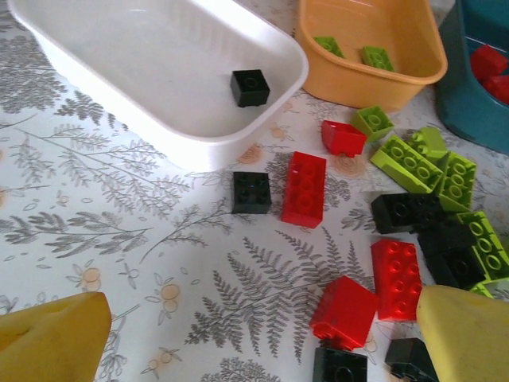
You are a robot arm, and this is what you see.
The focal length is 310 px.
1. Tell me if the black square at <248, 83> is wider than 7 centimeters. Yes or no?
No
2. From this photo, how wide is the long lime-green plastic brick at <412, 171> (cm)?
Just about 3.8 centimeters.
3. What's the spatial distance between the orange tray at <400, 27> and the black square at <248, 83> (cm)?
Just about 26.1 centimeters.
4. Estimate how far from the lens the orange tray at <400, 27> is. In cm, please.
Approximately 42.3 centimeters.
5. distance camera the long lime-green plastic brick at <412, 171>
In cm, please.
About 31.2 centimeters.
